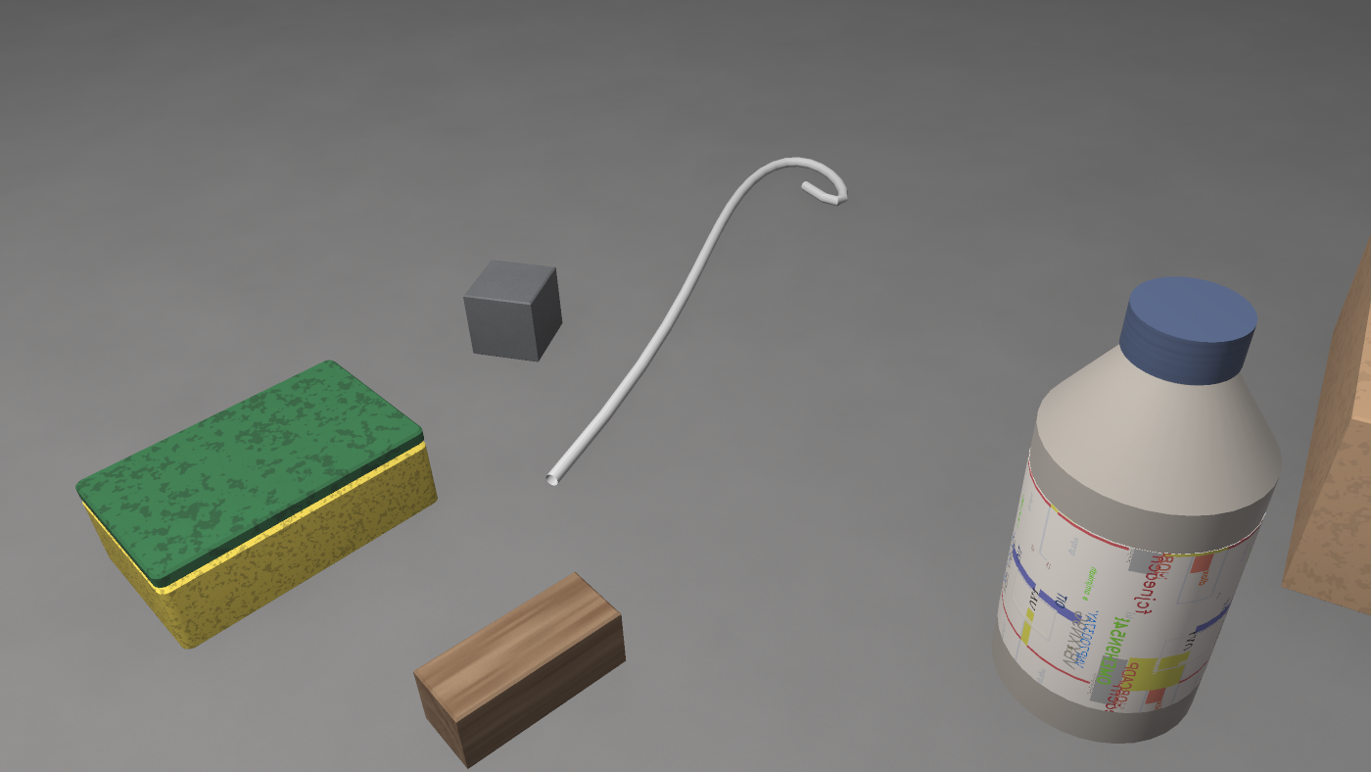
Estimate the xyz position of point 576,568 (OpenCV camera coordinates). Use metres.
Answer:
(-0.039, 0.066, 0.403)

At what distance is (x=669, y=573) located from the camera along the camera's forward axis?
15.73 inches

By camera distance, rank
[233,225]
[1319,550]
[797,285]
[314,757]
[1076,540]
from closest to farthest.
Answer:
1. [1076,540]
2. [314,757]
3. [1319,550]
4. [797,285]
5. [233,225]

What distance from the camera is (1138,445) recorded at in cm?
28.4

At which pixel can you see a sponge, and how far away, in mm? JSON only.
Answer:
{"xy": [259, 499], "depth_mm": 383}

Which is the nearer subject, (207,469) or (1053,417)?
(1053,417)

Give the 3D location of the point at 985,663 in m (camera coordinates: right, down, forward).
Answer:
(0.097, 0.090, 0.363)

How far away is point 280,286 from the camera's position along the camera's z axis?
564 millimetres

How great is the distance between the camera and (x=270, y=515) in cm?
37.7

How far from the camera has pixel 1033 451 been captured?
1.030 ft

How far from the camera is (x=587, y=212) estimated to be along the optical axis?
24.28 inches

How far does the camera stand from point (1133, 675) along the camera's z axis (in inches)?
12.54

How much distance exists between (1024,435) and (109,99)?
0.66 metres

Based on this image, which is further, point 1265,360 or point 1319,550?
point 1265,360

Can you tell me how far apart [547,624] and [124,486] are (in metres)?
0.16

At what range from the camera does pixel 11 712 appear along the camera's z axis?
0.36 m

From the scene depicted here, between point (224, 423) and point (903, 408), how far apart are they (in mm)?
269

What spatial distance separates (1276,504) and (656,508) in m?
0.23
